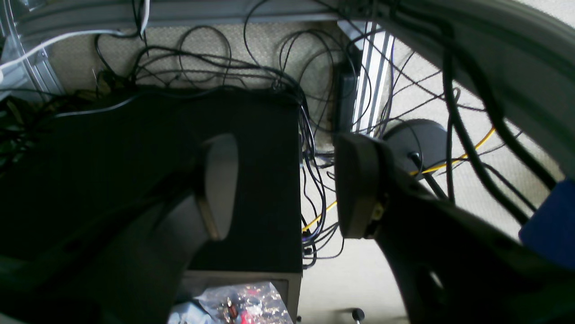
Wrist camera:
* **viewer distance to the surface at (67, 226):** 0.30 m.
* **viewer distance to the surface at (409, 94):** 0.65 m.
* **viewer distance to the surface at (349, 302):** 1.29 m.
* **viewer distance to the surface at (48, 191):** 0.34 m.
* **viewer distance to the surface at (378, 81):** 0.59 m.
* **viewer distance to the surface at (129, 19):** 0.51 m.
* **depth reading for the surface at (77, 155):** 0.41 m.
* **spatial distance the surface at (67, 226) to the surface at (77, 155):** 0.16 m.
